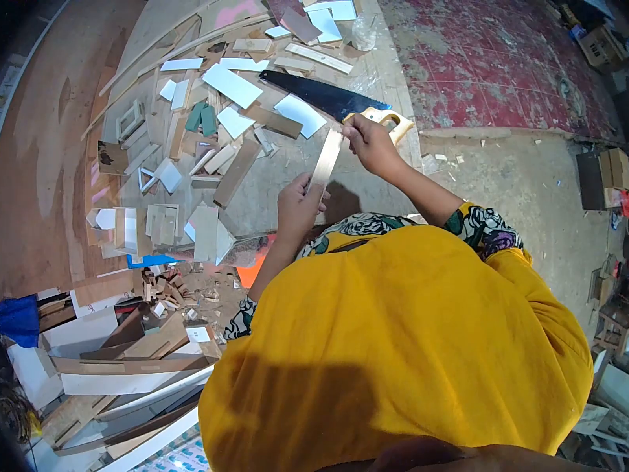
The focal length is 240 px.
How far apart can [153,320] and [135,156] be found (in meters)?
1.112

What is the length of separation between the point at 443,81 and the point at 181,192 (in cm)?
138.8

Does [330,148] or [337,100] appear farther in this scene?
[337,100]

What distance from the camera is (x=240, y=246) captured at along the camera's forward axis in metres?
0.679

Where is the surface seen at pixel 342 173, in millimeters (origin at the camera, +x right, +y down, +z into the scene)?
(66, -147, 556)

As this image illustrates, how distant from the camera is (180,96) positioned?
564mm

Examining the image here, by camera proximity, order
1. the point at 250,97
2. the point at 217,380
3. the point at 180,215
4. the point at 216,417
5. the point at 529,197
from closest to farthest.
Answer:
the point at 216,417
the point at 217,380
the point at 250,97
the point at 180,215
the point at 529,197

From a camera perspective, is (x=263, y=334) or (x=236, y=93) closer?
(x=263, y=334)

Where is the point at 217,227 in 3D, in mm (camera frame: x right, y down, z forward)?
(-245, -23, 580)

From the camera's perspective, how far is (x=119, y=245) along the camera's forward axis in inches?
24.01

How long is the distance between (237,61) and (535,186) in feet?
5.862

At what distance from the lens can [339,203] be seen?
1.843ft

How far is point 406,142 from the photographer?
0.529 m

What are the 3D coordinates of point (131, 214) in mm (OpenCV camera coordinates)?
(-629, -77, 649)

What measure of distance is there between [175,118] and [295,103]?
377 millimetres

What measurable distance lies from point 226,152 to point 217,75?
255 millimetres

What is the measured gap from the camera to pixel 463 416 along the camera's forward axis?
4.11 inches

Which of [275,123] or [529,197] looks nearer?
[275,123]

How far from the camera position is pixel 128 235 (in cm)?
64.8

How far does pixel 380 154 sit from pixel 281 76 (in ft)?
1.421

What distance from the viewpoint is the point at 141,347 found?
3.458 feet

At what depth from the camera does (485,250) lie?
27.2cm

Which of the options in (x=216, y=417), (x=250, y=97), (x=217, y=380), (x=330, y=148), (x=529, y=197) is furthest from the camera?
(x=529, y=197)
